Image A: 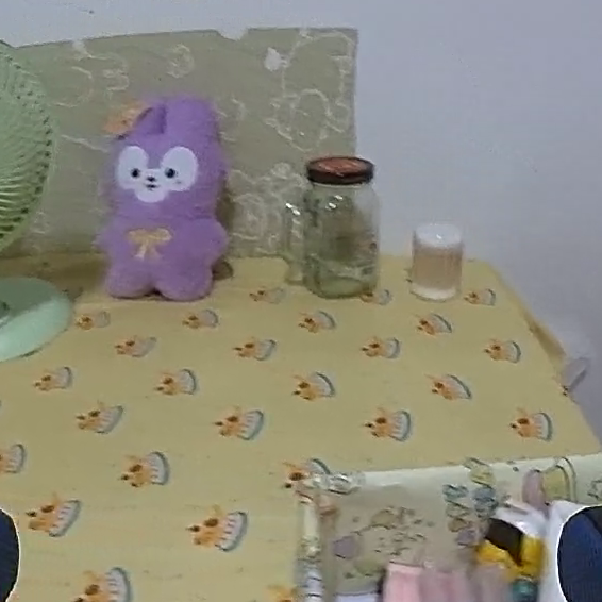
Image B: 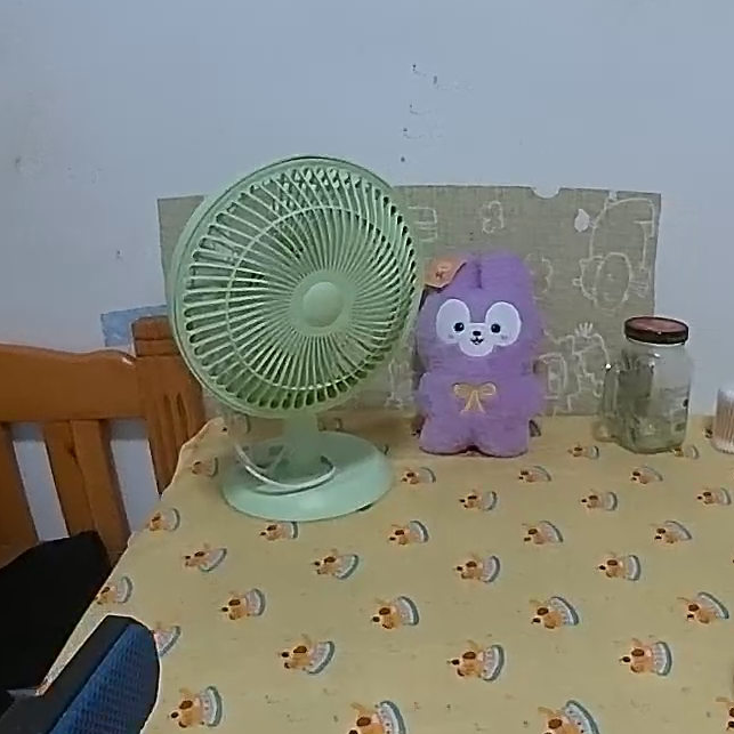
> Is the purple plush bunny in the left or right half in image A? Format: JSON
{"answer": "left"}
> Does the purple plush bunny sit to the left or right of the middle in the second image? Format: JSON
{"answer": "right"}
